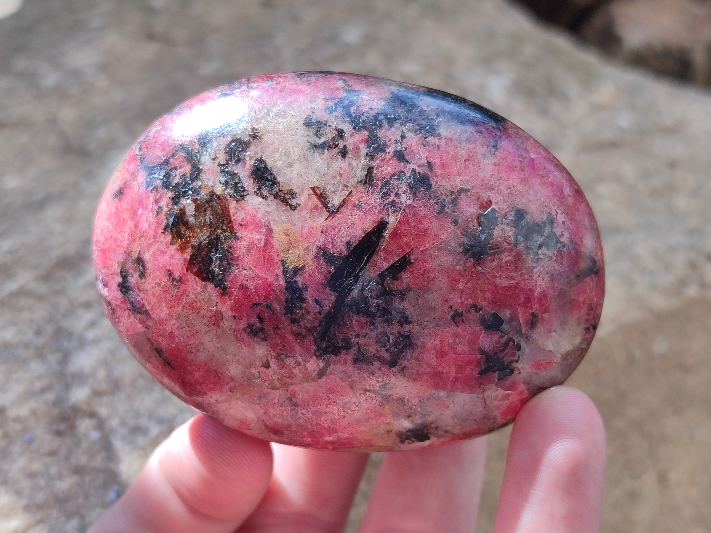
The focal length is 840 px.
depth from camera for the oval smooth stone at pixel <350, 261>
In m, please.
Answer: Roughly 0.137 meters from the viewpoint.
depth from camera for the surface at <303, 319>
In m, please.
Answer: Roughly 0.138 meters from the viewpoint.
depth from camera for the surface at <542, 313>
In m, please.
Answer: Roughly 0.140 meters from the viewpoint.
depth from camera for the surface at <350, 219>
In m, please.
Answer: Roughly 0.138 meters from the viewpoint.
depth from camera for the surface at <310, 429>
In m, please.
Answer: Roughly 0.145 meters from the viewpoint.
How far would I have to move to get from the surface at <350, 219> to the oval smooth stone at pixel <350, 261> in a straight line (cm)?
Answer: Estimated: 0.7 centimeters.
